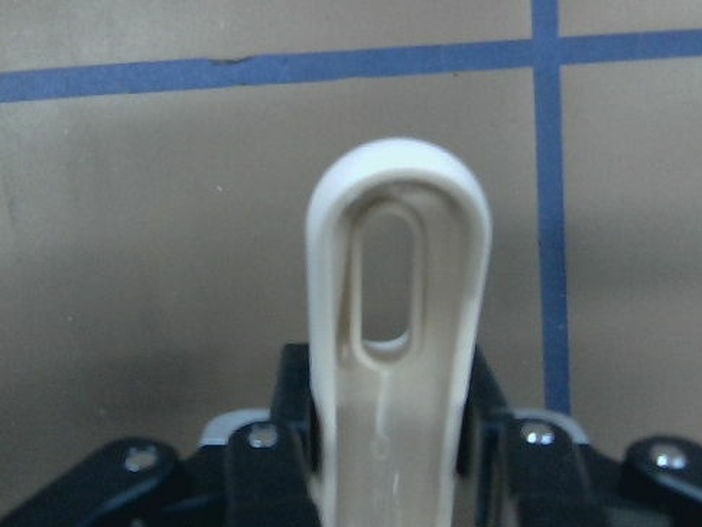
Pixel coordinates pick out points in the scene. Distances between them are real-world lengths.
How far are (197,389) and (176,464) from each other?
5.50 inches

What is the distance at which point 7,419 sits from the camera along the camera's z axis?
0.234 meters

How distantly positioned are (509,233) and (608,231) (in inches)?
1.48

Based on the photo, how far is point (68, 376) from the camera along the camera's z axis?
23.4cm

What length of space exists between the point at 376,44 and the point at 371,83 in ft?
0.044

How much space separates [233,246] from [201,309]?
2.5 centimetres

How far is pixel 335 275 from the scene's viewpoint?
0.460 feet

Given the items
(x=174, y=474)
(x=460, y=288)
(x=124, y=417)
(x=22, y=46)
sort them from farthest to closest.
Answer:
(x=124, y=417) > (x=22, y=46) > (x=460, y=288) > (x=174, y=474)

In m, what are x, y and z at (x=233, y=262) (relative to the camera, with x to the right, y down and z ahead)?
(-0.042, -0.001, 0.235)

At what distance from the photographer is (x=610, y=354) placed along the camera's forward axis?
0.836ft

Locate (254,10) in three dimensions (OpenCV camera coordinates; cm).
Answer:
(-3.3, -8.7, 22.4)

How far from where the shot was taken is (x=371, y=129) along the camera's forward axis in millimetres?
234

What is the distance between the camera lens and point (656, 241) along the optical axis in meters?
0.251

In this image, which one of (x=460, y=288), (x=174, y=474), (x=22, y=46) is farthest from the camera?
(x=22, y=46)

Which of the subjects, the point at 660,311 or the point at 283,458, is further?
the point at 660,311

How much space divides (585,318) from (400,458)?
119 millimetres

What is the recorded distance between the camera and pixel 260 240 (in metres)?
0.235

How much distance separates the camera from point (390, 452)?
164 millimetres

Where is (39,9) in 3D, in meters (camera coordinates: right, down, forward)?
(-0.104, -0.085, 0.216)

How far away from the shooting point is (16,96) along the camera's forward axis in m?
0.219

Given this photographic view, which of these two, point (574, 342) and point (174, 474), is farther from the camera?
point (574, 342)

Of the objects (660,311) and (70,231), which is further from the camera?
(660,311)

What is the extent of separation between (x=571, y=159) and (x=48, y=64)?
186 mm
